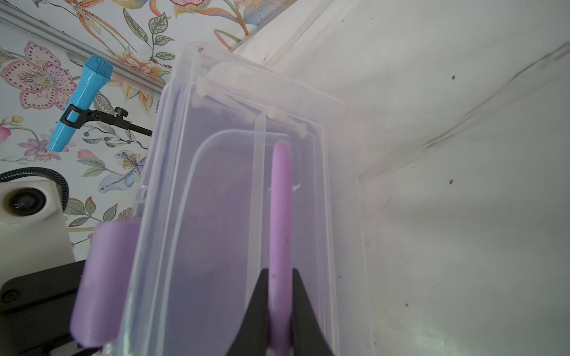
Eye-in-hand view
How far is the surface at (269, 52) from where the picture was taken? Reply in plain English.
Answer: I'd say 363 mm.
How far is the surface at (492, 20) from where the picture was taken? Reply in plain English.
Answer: I'd say 154 mm.
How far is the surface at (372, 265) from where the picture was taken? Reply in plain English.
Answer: I'd say 175 mm.
